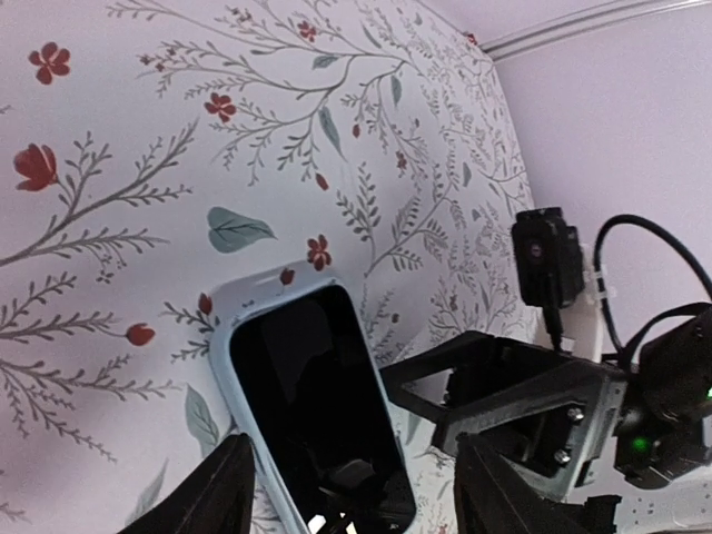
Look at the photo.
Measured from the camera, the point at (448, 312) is twenty-seven centimetres away.
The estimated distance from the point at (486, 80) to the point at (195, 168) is forty-eight centimetres.
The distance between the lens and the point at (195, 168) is thirteen centimetres.
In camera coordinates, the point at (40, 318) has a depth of nine centimetres.
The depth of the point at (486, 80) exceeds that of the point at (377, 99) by twenty-three centimetres.
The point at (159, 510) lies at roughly six centimetres from the camera.
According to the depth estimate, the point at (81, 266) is ten centimetres from the camera.
